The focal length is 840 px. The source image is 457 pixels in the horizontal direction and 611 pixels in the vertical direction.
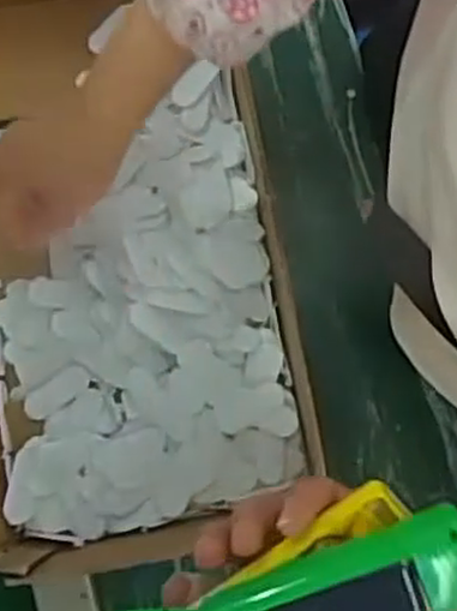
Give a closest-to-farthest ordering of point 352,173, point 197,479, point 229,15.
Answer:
point 229,15 → point 197,479 → point 352,173

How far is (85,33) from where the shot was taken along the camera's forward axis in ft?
2.084

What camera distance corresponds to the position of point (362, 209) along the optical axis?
2.066ft

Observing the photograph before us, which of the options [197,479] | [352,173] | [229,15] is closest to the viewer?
[229,15]

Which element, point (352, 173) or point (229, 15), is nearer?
point (229, 15)

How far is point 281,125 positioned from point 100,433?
0.263 meters

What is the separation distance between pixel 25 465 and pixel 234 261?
19.5cm

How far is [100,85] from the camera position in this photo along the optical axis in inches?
19.30

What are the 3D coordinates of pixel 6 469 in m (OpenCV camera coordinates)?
(-0.149, 0.110, 0.578)

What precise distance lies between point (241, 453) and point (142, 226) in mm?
172

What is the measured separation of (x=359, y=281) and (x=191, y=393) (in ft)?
0.479

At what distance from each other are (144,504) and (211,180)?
0.225 metres

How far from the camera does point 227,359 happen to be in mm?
576

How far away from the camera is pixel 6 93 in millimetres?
626

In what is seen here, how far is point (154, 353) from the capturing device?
587 mm

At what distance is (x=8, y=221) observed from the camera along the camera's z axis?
529 mm

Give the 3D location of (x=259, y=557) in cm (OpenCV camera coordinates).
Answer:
(1.3, 10.5, 36.3)

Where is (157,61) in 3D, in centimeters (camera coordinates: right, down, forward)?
(-4.0, -13.9, 47.1)

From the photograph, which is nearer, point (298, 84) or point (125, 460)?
point (125, 460)

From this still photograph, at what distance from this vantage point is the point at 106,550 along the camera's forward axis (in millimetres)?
542

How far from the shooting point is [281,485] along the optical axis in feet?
1.871

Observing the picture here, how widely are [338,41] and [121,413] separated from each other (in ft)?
1.082
